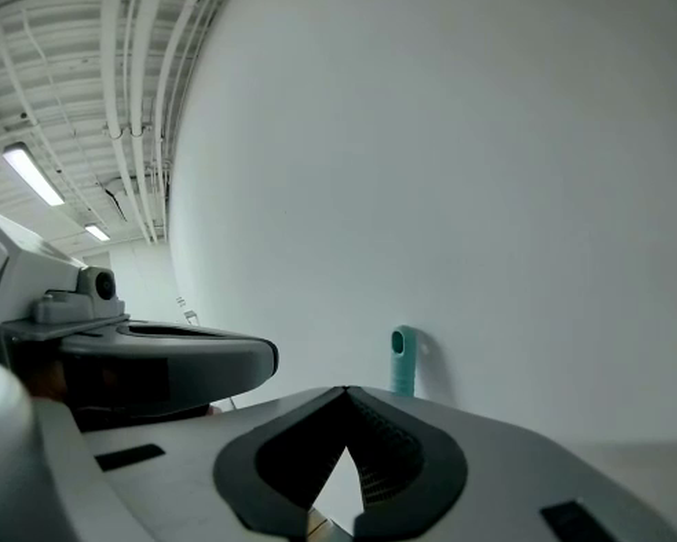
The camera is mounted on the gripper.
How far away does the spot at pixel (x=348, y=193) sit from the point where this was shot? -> 20.8 centimetres
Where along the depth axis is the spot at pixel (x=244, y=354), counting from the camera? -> 9.4 centimetres
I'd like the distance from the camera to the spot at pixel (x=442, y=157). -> 13.7 centimetres
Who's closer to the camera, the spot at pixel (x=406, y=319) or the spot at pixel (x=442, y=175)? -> the spot at pixel (x=442, y=175)
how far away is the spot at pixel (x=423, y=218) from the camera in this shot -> 15.8 centimetres
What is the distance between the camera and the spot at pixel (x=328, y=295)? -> 26.0 centimetres
